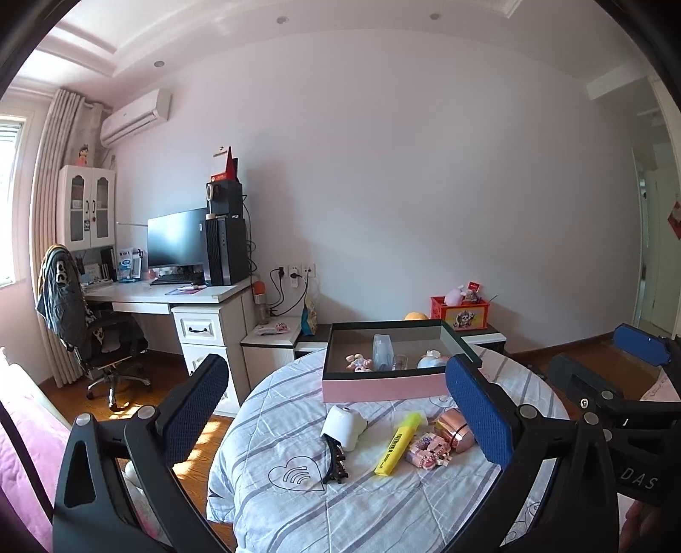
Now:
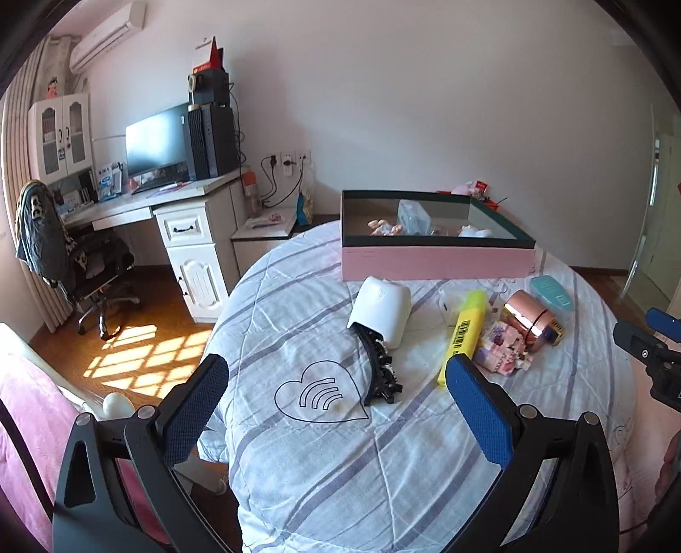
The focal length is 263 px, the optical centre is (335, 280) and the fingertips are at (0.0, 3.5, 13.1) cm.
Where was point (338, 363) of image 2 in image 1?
[310, 458]
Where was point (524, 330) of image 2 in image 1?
[449, 438]
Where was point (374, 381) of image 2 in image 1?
[331, 469]
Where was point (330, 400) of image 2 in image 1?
[302, 479]
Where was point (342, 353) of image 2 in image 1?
[314, 452]
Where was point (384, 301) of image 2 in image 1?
[342, 422]
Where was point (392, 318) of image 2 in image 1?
[347, 433]
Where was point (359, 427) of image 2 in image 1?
[318, 495]
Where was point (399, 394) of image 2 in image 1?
[346, 479]
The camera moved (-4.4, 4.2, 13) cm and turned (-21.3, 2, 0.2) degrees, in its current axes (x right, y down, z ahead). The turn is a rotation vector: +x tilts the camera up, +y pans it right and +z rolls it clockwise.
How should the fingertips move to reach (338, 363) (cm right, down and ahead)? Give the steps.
In image 1: (310, 458)
Lens distortion: too large to triangulate
Estimated depth: about 20.9 cm
Right of the camera: about 0.3 cm
Down from the camera: about 6.8 cm
From the fingertips = (right, down, depth) - fingertips = (0.3, 6.8, 20.9) - (0.0, 3.5, 13.1) = (0.3, 3.3, 7.8) cm
Between the fingers? no
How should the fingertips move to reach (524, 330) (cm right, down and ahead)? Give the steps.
In image 1: (449, 438)
Lens distortion: too large to triangulate
Estimated depth: about 19.8 cm
Right of the camera: about 17.9 cm
Down from the camera: about 4.8 cm
From the fingertips = (right, down, depth) - fingertips = (17.9, 4.8, 19.8) - (0.0, 3.5, 13.1) = (17.9, 1.3, 6.7) cm
Between the fingers? no
